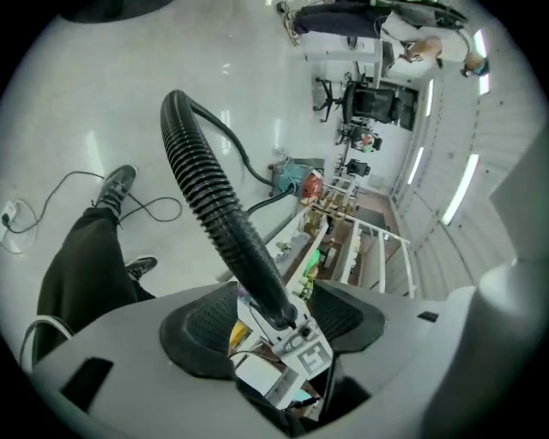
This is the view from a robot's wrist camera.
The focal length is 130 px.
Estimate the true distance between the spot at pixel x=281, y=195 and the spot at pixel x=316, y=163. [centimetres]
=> Straight line: 53.2 cm.
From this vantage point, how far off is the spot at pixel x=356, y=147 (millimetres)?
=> Around 2825 mm.
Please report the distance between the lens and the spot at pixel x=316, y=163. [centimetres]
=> About 119.6 cm.
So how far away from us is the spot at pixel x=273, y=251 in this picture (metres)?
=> About 1.407 m.
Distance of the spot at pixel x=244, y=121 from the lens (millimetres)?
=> About 706 mm.
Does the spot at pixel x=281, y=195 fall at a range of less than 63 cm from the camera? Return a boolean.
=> False
